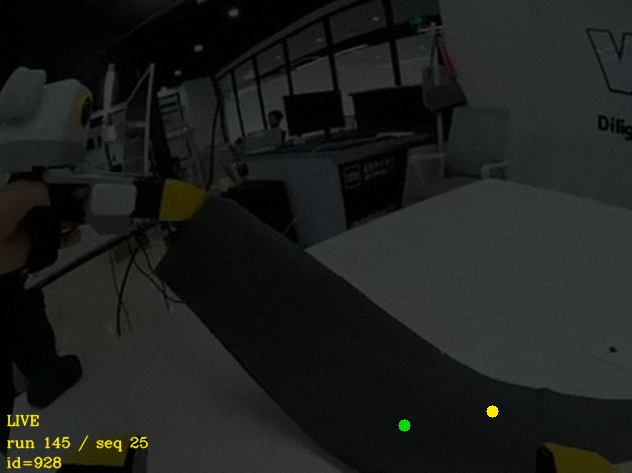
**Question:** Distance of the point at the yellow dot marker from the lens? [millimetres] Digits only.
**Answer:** 201

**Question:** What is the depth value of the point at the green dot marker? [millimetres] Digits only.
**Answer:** 202

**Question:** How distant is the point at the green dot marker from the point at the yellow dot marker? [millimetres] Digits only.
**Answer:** 70

